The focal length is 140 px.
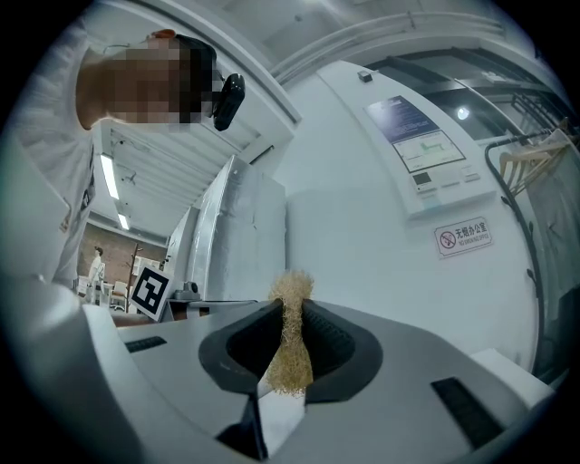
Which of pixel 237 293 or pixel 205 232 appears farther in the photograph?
pixel 205 232

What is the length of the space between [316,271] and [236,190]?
502 millimetres

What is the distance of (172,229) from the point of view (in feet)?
10.754

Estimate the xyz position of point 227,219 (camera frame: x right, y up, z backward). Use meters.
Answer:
(-0.240, 0.044, -0.472)

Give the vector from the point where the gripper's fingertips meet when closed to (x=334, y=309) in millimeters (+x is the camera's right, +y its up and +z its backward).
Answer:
(35, 1, 24)

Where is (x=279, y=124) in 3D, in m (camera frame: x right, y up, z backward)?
(-0.113, 0.940, -1.017)

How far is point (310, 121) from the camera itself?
1061 millimetres

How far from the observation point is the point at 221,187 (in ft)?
1.687

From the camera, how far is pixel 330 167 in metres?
0.756

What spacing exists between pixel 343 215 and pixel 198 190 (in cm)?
246.6

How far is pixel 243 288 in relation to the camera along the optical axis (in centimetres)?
44.2

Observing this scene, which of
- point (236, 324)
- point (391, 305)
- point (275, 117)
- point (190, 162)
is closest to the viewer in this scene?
point (236, 324)

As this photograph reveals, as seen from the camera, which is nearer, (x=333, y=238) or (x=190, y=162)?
(x=333, y=238)

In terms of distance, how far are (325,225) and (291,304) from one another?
23.26 inches

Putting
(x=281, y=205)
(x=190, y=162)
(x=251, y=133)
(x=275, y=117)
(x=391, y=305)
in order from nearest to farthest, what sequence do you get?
(x=391, y=305) < (x=281, y=205) < (x=275, y=117) < (x=251, y=133) < (x=190, y=162)

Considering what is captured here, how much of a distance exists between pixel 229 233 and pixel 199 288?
0.215 m

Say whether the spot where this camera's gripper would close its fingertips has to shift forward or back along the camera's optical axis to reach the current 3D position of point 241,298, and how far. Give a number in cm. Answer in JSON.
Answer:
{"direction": "forward", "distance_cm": 31.7}

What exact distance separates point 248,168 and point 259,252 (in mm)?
417

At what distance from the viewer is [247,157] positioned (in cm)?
143.6

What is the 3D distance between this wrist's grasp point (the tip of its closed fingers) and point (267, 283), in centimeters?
46.0

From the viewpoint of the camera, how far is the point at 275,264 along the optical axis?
1.962 ft

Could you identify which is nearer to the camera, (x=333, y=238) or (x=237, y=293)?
(x=237, y=293)

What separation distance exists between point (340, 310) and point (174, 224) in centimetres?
436.1

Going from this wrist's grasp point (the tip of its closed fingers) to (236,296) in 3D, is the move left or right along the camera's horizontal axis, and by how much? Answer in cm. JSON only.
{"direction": "left", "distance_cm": 18.1}

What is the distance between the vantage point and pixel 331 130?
2.808 feet

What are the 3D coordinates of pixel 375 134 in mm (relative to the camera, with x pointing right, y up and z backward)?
(462, 542, -598)

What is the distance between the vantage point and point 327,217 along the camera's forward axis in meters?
0.668
